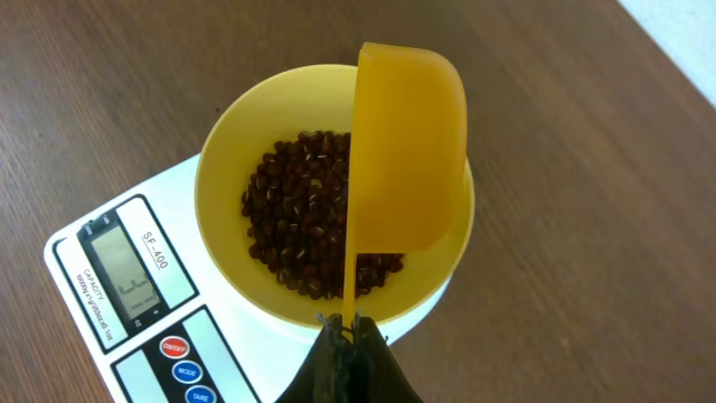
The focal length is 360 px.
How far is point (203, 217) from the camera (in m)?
0.147
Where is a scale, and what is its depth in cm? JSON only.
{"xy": [187, 346], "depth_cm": 18.9}
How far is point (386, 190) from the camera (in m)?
0.100
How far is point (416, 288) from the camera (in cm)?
15.8
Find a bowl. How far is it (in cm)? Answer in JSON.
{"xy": [299, 101], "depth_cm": 18.2}
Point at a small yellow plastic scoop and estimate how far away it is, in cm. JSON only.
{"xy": [408, 139], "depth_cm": 10.0}
